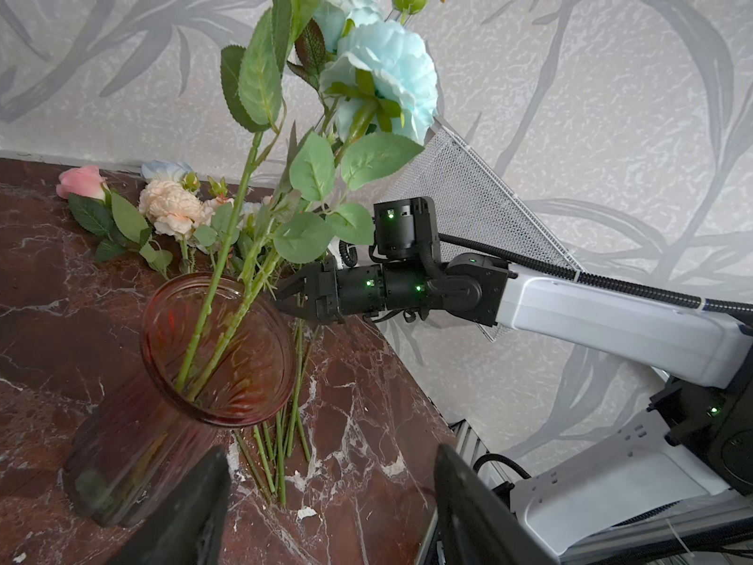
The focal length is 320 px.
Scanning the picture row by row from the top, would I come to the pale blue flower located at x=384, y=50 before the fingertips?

yes

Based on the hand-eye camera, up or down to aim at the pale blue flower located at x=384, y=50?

up

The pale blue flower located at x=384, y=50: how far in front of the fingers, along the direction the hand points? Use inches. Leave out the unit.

5.8

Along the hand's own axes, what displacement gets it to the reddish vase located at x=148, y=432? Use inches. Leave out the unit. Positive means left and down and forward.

+4.7, +3.5, +3.2

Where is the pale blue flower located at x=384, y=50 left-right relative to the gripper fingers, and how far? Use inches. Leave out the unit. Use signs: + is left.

-1.2

